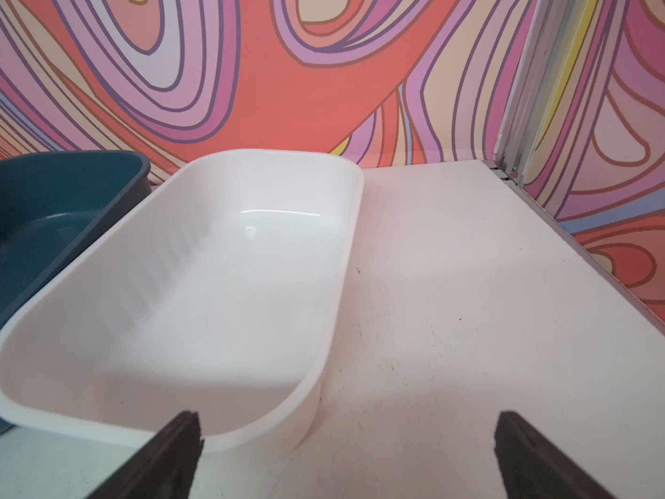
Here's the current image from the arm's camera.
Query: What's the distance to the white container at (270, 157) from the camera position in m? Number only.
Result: 0.308
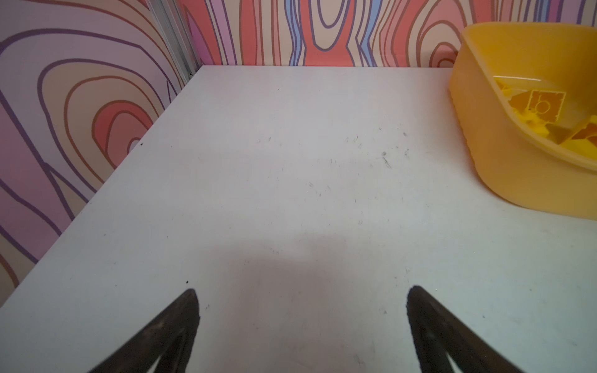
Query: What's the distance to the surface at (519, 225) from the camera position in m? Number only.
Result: 0.177
